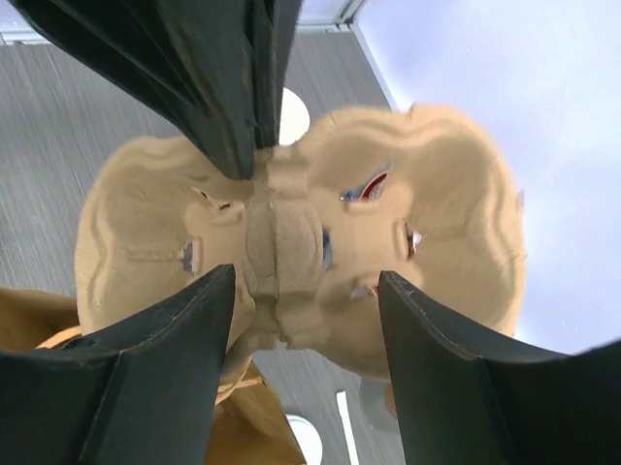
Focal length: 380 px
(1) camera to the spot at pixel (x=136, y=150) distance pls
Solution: ~168 mm
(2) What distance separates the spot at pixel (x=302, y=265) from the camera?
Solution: ~125 mm
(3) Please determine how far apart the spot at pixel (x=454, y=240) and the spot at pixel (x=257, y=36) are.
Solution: ~112 mm
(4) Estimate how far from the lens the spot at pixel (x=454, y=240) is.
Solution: ~160 mm
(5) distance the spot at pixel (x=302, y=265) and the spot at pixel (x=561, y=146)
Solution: ~619 mm
